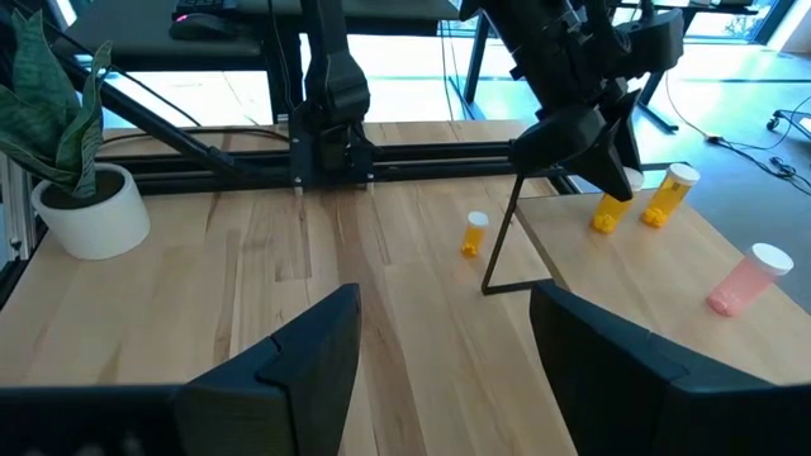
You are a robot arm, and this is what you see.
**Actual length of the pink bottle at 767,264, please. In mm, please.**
Around 64 millimetres, longest side.

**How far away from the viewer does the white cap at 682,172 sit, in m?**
Approximately 0.364 metres.

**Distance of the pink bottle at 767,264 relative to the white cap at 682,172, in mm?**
I'd say 108 millimetres.

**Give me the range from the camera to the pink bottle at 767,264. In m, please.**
0.288 metres, roughly.

